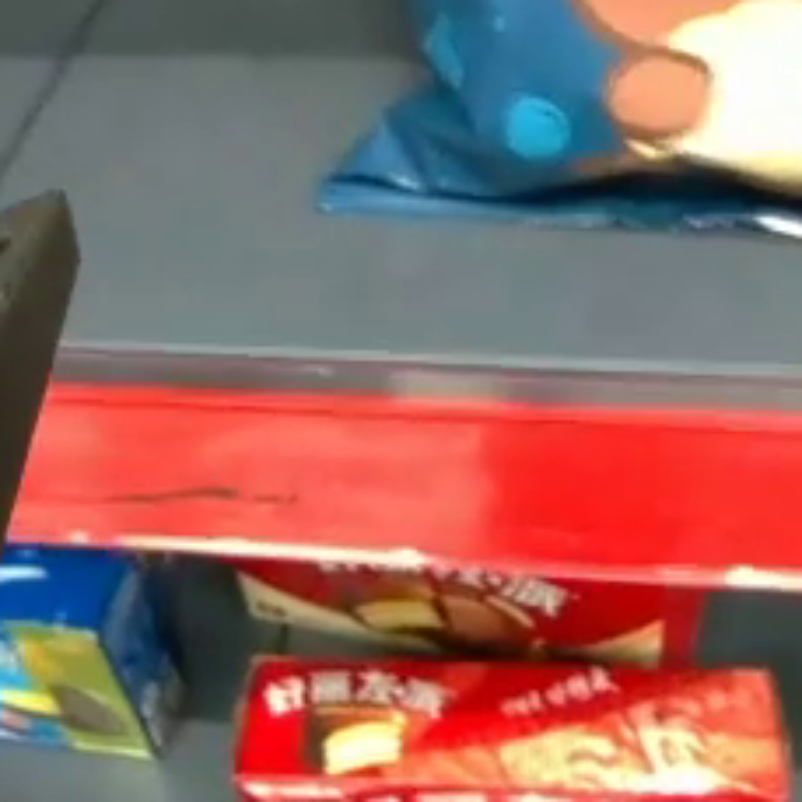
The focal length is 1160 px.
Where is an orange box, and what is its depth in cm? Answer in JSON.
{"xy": [590, 772], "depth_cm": 50.1}
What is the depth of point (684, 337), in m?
0.259
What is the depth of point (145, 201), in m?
0.301
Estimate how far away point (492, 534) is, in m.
0.257
